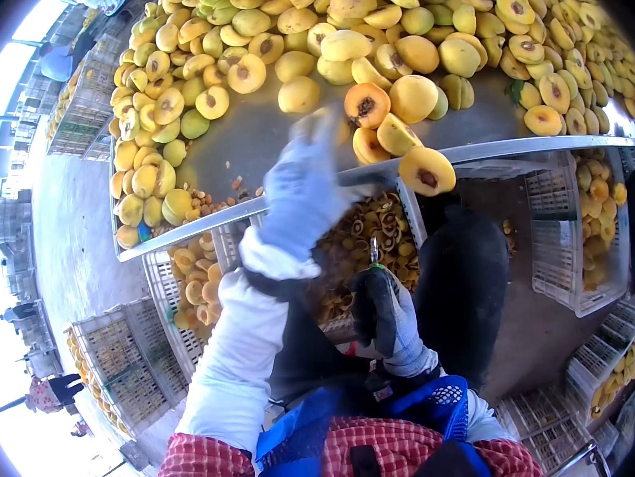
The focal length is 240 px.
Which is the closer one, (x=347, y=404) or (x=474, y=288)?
(x=474, y=288)

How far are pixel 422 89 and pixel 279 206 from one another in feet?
0.817

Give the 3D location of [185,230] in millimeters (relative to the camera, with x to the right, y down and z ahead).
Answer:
(-233, -16, 387)

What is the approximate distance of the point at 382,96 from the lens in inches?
11.39

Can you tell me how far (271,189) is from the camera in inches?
9.94

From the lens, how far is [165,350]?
0.854 metres

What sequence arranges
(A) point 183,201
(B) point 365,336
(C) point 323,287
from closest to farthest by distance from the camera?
1. (B) point 365,336
2. (A) point 183,201
3. (C) point 323,287

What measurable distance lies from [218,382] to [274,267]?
0.153m

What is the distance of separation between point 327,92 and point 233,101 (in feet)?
0.631

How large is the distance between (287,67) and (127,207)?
0.419 meters

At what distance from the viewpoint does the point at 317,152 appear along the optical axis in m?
0.235

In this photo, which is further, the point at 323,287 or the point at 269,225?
the point at 323,287

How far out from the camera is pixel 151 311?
0.868 meters

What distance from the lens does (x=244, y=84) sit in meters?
0.368

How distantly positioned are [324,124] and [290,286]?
0.463m

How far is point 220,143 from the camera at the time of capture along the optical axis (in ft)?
1.377

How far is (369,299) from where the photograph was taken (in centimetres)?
26.8

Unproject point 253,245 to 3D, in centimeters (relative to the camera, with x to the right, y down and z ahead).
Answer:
(-6.1, 0.6, 22.6)

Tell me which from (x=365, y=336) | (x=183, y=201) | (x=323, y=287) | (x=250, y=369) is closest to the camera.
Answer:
(x=250, y=369)

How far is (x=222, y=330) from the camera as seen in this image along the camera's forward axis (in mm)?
246

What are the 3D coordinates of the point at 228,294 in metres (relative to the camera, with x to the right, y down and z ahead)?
(-0.095, 0.059, 0.244)

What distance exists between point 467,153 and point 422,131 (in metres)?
0.091
